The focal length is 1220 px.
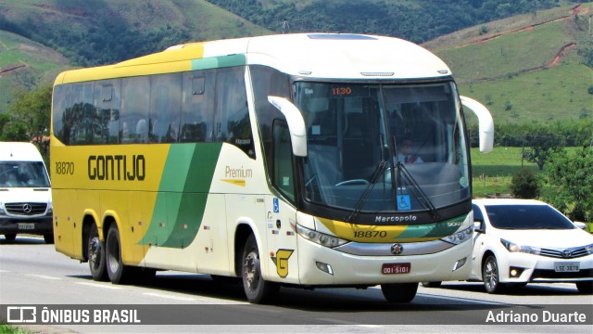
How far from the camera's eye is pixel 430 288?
20.2 metres

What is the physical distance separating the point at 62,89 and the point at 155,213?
5.04 metres

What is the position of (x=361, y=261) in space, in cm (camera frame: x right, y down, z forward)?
(78, 112, 1454)

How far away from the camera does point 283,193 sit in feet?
49.2

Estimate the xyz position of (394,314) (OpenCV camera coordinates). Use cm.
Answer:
(117, 177, 1465)

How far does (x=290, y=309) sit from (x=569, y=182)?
173 feet

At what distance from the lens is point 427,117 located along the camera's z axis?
15.3 metres

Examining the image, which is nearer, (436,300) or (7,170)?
(436,300)

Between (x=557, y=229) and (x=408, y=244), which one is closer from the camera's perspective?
(x=408, y=244)

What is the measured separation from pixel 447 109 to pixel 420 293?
165 inches

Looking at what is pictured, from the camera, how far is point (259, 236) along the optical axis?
15.6m

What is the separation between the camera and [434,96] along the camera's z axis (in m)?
15.5

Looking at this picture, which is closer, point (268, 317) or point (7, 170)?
point (268, 317)

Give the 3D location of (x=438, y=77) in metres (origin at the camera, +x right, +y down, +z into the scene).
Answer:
(1.81, -1.14, 15.55)

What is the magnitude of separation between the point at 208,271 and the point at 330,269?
10.2 ft

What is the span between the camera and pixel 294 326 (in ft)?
43.5

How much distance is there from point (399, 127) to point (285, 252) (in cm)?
209

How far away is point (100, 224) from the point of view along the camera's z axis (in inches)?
821

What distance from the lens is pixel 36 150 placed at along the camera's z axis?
3597 centimetres

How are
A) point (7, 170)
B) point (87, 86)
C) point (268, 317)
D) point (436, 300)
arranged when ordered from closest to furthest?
point (268, 317) < point (436, 300) < point (87, 86) < point (7, 170)

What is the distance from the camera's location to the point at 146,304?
53.2 feet

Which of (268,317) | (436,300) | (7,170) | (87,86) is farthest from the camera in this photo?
(7,170)

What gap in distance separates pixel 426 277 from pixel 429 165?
1.38m
